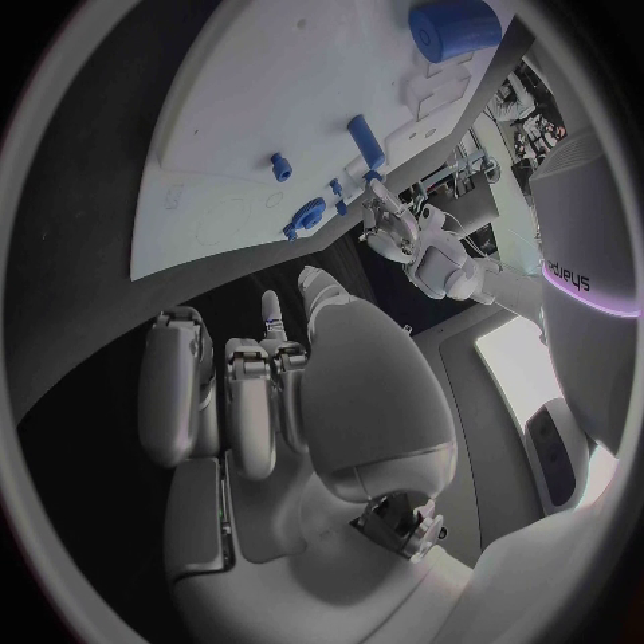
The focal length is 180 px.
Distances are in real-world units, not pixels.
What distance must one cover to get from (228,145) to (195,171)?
2.2 cm

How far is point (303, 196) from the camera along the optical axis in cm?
22.6

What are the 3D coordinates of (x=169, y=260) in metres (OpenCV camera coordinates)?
(-0.146, -0.047, 0.139)

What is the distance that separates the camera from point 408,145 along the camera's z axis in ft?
0.701

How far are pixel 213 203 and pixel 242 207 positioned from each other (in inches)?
1.47

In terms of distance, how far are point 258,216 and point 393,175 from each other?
14.18 inches

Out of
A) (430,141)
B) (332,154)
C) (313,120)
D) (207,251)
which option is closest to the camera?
(313,120)

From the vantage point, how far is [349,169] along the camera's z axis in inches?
8.34

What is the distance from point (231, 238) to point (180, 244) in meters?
0.070

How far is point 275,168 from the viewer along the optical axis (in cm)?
10.8

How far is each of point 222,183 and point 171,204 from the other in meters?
0.041

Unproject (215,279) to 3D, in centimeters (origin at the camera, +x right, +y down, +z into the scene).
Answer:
(-17.8, -5.7, 28.3)

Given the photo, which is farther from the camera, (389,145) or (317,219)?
(317,219)

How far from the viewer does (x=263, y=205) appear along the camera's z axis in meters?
0.184

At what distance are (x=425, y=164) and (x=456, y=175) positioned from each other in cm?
120.8

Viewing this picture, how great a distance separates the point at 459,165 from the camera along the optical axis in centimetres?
92.8

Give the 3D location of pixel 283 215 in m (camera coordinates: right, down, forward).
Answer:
(-0.048, -0.121, 0.240)

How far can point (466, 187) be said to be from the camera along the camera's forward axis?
106.1 centimetres

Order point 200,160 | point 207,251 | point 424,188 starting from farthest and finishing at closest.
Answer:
1. point 424,188
2. point 207,251
3. point 200,160

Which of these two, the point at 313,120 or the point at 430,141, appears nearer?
the point at 313,120

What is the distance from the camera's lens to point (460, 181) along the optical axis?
107.7 centimetres

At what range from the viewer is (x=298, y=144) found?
0.110 meters

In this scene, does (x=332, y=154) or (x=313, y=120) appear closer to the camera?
(x=313, y=120)
